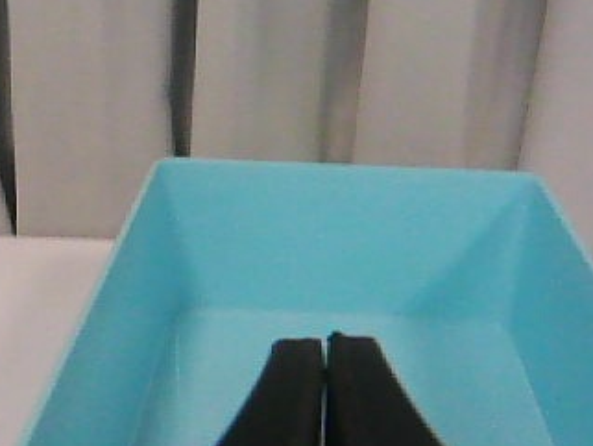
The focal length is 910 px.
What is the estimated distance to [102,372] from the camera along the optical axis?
41.6cm

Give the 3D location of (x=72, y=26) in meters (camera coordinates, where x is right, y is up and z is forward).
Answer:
(-0.149, 0.130, 0.607)

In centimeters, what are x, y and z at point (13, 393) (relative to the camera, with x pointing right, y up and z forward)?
(-15.9, -9.5, 52.3)

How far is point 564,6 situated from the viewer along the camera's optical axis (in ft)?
1.977

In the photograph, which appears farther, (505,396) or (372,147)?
(372,147)

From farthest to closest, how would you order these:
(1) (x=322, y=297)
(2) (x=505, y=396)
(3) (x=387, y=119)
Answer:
(3) (x=387, y=119), (1) (x=322, y=297), (2) (x=505, y=396)

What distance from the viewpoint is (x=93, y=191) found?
0.673m

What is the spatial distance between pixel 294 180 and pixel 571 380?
20.3 centimetres

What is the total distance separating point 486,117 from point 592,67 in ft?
0.270

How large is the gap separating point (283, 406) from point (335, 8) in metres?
0.564

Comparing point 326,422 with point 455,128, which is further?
point 455,128

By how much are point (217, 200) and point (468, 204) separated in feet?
0.512

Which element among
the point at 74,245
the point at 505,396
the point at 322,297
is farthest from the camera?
the point at 74,245

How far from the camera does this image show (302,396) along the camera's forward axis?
0.096 metres

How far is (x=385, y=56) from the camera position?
618 mm

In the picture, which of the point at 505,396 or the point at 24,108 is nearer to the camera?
the point at 505,396

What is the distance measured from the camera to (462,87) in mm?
622

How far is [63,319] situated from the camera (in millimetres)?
597

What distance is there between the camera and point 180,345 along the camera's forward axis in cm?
55.5

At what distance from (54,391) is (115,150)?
0.331m

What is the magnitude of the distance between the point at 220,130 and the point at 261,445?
22.18 inches

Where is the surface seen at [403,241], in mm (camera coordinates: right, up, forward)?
(68, -12, 575)

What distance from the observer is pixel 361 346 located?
111 mm
